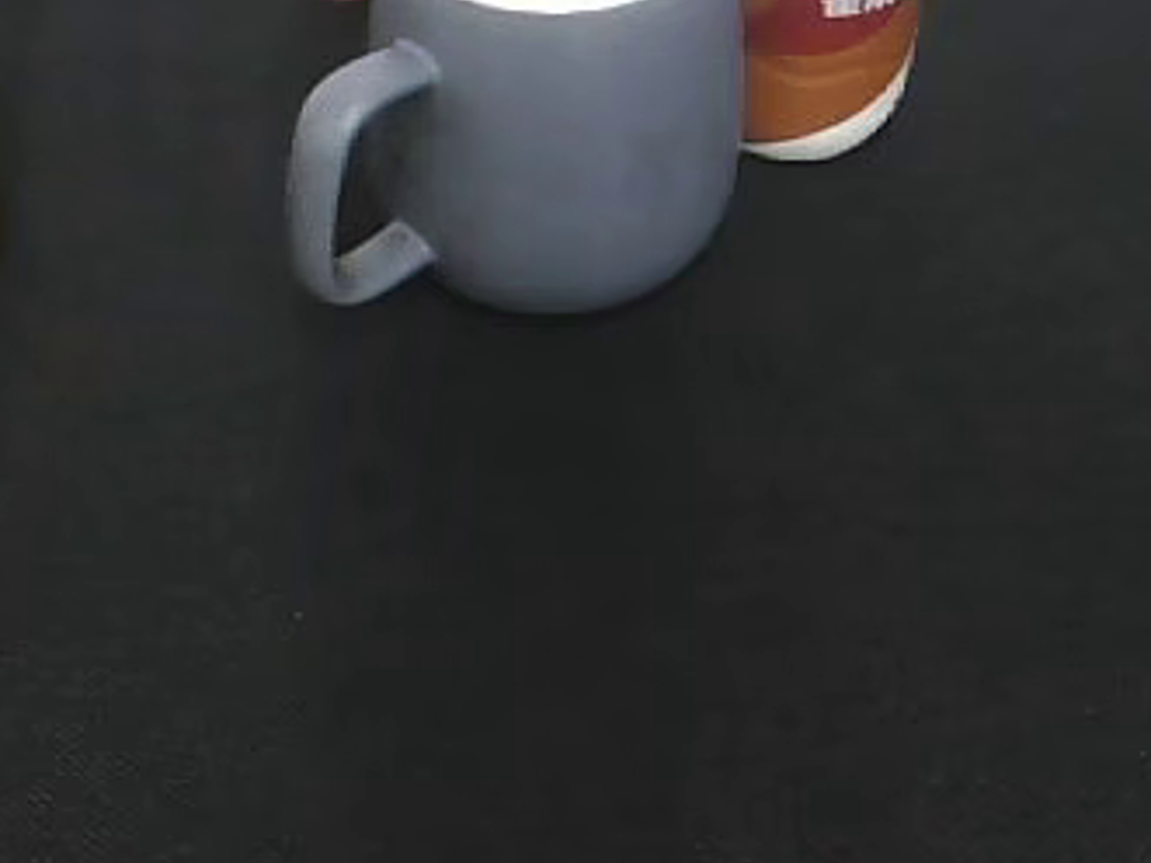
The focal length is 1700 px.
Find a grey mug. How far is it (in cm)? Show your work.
Pixel: (544, 99)
Edges: (307, 100), (738, 100)
Span in pixels = 738 - 307 = 431 px
Real span: about 9.4 cm
Distance = focal length * real span / span in pixels = 1700 * 9.4 / 431 = 37.1 cm
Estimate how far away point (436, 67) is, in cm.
34.4
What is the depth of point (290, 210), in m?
0.352
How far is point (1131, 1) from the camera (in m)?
0.442
